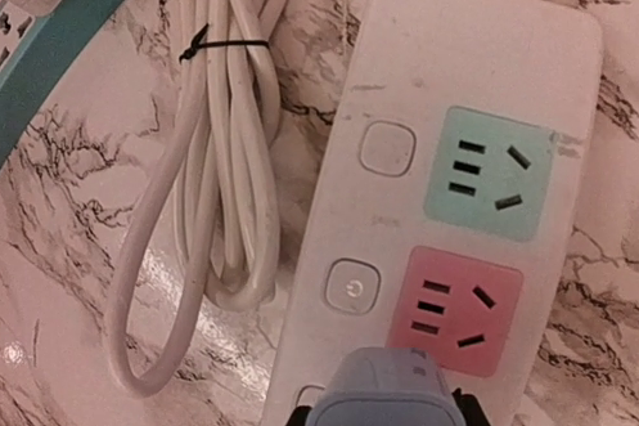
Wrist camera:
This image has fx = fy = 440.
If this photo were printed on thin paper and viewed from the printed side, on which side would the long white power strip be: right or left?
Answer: right
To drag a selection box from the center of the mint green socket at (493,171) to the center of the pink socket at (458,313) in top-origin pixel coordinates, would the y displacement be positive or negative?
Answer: positive
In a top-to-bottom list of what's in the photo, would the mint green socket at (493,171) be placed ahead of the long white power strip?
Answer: no
